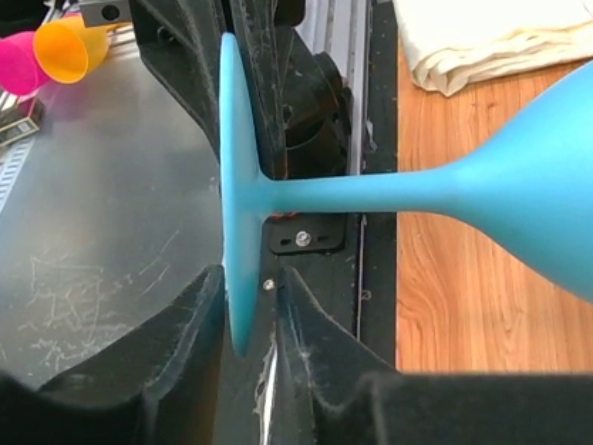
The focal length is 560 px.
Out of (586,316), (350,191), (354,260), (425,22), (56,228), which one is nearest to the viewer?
(350,191)

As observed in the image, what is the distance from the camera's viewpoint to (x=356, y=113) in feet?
1.898

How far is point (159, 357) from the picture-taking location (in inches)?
3.30

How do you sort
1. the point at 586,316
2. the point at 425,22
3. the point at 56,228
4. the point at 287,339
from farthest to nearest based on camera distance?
the point at 56,228
the point at 425,22
the point at 586,316
the point at 287,339

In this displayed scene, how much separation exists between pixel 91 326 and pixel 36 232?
0.175 meters

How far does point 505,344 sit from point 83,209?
46.7 cm

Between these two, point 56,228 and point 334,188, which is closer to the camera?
point 334,188

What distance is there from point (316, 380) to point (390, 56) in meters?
0.589

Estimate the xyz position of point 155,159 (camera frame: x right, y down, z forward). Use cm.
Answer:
(-16.4, -7.3, 63.4)

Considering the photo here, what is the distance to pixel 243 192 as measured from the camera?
0.112 m

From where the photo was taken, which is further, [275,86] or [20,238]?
[20,238]

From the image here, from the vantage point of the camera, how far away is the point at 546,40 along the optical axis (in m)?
0.515

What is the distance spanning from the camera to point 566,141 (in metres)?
0.118

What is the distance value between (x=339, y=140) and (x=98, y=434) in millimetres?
484

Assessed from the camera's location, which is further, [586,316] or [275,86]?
[586,316]

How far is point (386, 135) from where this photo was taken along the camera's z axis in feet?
1.821

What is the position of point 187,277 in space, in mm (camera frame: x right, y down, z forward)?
(-105, 52, 525)

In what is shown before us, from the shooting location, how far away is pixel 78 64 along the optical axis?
760mm

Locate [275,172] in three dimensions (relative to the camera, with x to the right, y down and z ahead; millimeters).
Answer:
(-5, -12, 135)

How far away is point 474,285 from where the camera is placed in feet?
1.419

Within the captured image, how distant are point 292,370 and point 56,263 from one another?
1.891ft

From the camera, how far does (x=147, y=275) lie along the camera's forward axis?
54.2 centimetres

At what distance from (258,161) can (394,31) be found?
56.8cm
